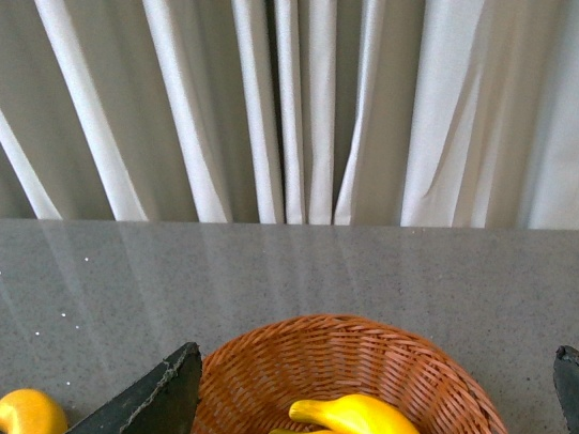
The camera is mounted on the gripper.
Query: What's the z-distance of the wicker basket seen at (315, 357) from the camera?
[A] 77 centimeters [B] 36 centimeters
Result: B
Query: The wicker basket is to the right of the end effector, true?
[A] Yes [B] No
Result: B
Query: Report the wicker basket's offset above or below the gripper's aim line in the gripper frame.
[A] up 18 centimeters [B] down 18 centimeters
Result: B
